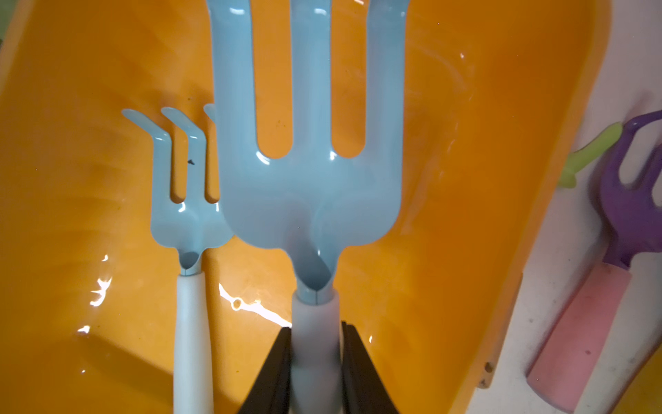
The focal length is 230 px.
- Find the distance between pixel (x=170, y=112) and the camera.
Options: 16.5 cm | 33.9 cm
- 16.5 cm
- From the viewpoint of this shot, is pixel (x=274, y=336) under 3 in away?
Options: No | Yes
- No
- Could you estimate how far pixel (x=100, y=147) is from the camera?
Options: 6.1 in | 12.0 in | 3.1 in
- 6.1 in
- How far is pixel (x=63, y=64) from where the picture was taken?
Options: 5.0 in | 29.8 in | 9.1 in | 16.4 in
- 5.0 in
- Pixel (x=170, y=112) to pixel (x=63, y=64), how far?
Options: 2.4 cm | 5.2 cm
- 5.2 cm
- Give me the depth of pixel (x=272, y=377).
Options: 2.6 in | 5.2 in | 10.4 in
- 2.6 in
